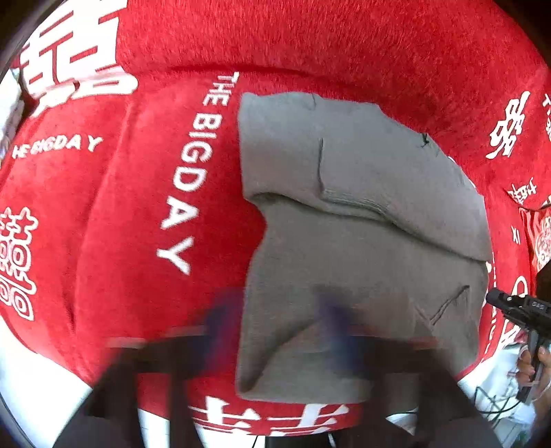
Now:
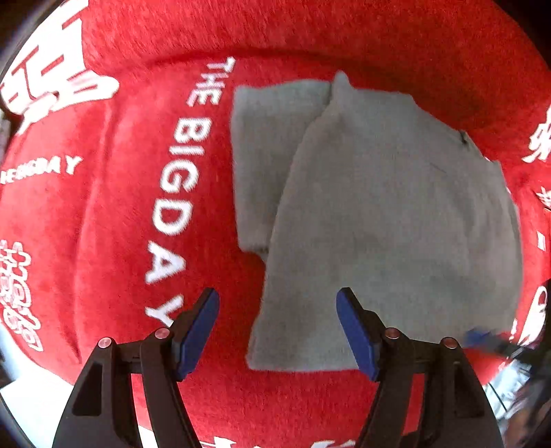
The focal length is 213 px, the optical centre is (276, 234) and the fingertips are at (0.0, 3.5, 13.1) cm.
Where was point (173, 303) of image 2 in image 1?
[184, 243]
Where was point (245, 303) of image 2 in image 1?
[243, 243]
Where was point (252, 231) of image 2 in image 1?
[256, 183]
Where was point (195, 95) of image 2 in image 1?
[208, 97]
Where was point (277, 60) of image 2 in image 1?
[272, 76]
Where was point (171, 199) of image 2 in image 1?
[189, 166]
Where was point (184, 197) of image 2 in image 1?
[200, 166]
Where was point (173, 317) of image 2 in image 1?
[183, 256]
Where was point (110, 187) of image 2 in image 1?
[132, 159]
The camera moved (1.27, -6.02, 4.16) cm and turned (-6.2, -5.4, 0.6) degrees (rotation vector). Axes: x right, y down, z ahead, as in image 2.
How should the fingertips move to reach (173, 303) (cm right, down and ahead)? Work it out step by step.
Match in image 1: (184, 243)
Lens distortion: too large to triangulate
Depth by eye ≈ 13.9 cm
Right of the camera ≈ -7.6 cm
Down from the camera ≈ 5.1 cm
From the fingertips = (right, down, depth) - fingertips = (-7.6, 5.1, 13.9) - (0.0, 3.5, 13.1) = (-7.6, 1.6, 0.8) cm
Between the fingers? no
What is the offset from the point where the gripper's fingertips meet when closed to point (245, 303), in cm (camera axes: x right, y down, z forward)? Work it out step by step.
Match in image 1: (243, 243)
Lens distortion: small
With the camera's turn undone = (243, 243) rotated by (6.2, 5.4, -0.6) degrees = (263, 220)
Disparity in y = 220 - 303 = -83 px
Pixels from centre = 220 - 234 = -14 px
Depth = (focal length * move down - pixels from centre * move ahead) / disparity = (213 * (-6.02) - (-14) * 4.16) / (-83) = (-1282.26 - (-58.24)) / (-83) = -1224.02 / (-83) = 14.7 cm
Right of the camera ≈ -2.3 cm
Down from the camera ≈ 5.0 cm
From the fingertips = (right, down, depth) - fingertips = (-2.3, 5.0, 14.7) - (0.0, 3.5, 13.1) = (-2.3, 1.5, 1.6) cm
Between the fingers? no
